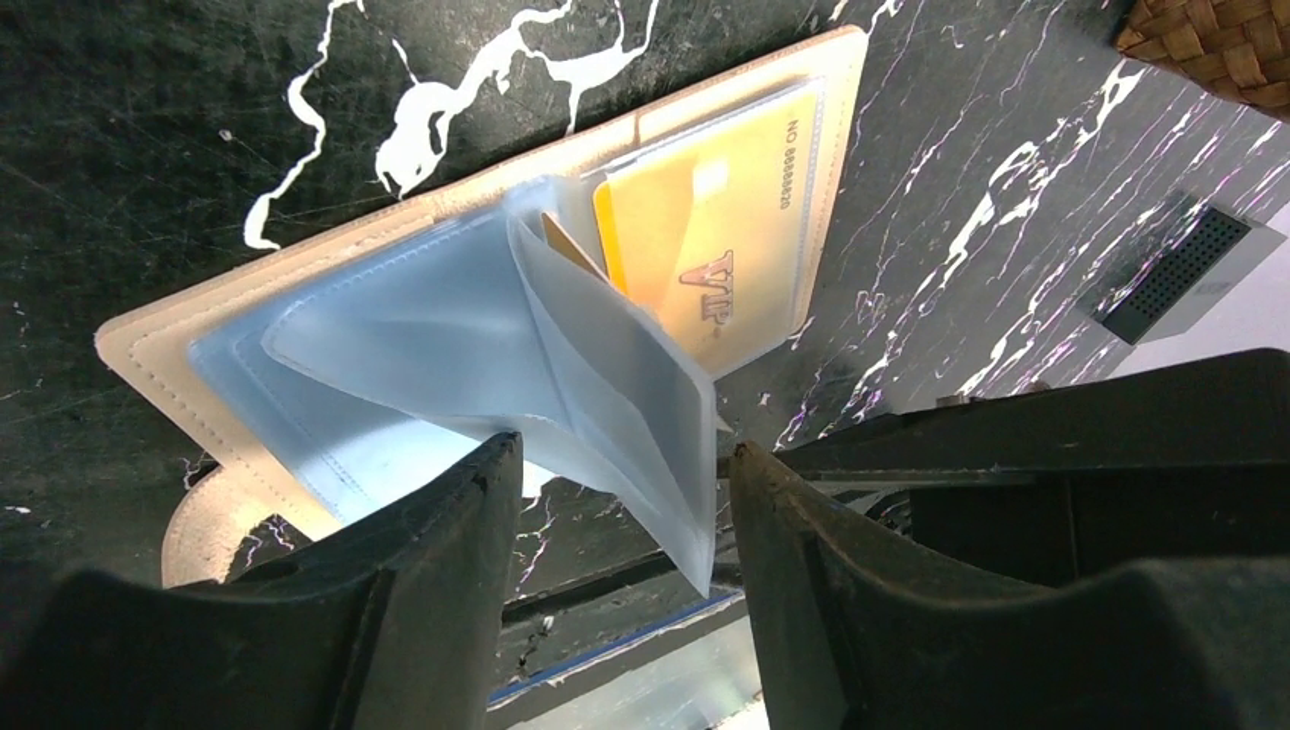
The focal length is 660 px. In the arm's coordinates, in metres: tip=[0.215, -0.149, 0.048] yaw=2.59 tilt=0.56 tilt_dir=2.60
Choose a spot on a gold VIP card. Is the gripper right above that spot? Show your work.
Gold VIP card: pixel (700, 206)
Where the gripper would land: (622, 449)
Offset right in the picture ≈ 0.035 m
Offset up in the picture ≈ 0.039 m
Picture right, in the arm's axes = (cos(yaw), sin(yaw)) = (cos(2.59), sin(2.59)) = (-0.852, 0.524)
Picture up, in the arm's axes = (-sin(yaw), cos(yaw)) = (-0.524, -0.852)
Move = offset right × picture right + offset up × picture up = 0.035 × (-0.852, 0.524) + 0.039 × (-0.524, -0.852) = (-0.050, -0.015) m
Goal = tip + move = (0.215, -0.149) + (-0.050, -0.015) = (0.165, -0.164) m
Length of the move = √((-0.050)² + (-0.015)²) = 0.052 m
Lined up (within 0.02 m)? 0.052 ≥ 0.02, so no
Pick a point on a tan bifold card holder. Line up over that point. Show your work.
Tan bifold card holder: pixel (539, 304)
Where the gripper would land: (622, 449)
Offset right in the picture ≈ -0.007 m
Offset up in the picture ≈ 0.032 m
Picture right, in the arm's axes = (cos(yaw), sin(yaw)) = (cos(2.59), sin(2.59)) = (-0.852, 0.524)
Picture up, in the arm's axes = (-sin(yaw), cos(yaw)) = (-0.524, -0.852)
Move = offset right × picture right + offset up × picture up = -0.007 × (-0.852, 0.524) + 0.032 × (-0.524, -0.852) = (-0.011, -0.031) m
Goal = tip + move = (0.215, -0.149) + (-0.011, -0.031) = (0.204, -0.180) m
Length of the move = √((-0.011)² + (-0.031)²) = 0.033 m
Lined up to begin with (within 0.02 m)? 0.033 ≥ 0.02, so no
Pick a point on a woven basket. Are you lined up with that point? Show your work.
Woven basket: pixel (1211, 38)
Where the gripper would land: (622, 449)
Offset right in the picture ≈ 0.208 m
Offset up in the picture ≈ 0.042 m
Picture right, in the arm's axes = (cos(yaw), sin(yaw)) = (cos(2.59), sin(2.59)) = (-0.852, 0.524)
Picture up, in the arm's axes = (-sin(yaw), cos(yaw)) = (-0.524, -0.852)
Move = offset right × picture right + offset up × picture up = 0.208 × (-0.852, 0.524) + 0.042 × (-0.524, -0.852) = (-0.199, 0.073) m
Goal = tip + move = (0.215, -0.149) + (-0.199, 0.073) = (0.016, -0.076) m
Length of the move = √((-0.199)² + 0.073²) = 0.212 m
Lined up (within 0.02 m)? 0.212 ≥ 0.02, so no
